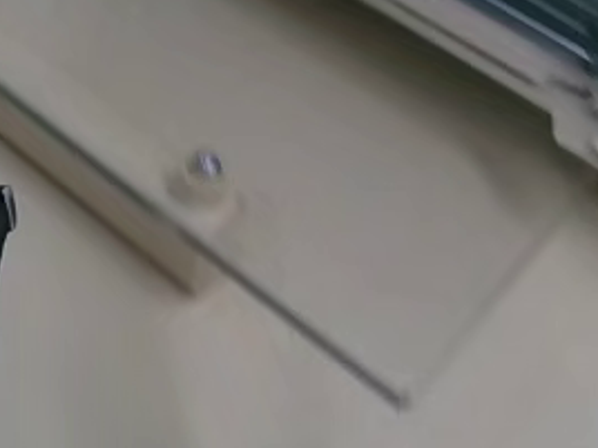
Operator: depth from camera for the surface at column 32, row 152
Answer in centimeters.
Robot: That's 24.2 cm.
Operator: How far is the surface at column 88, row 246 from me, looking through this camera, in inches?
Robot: Estimated at 8.9 in.
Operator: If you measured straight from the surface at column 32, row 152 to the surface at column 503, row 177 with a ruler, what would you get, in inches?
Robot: It comes to 5.8 in.
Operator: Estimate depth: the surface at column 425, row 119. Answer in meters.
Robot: That's 0.299 m.
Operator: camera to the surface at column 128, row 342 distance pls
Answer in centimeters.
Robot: Looks like 20.9 cm.
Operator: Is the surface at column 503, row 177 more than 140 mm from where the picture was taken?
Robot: yes
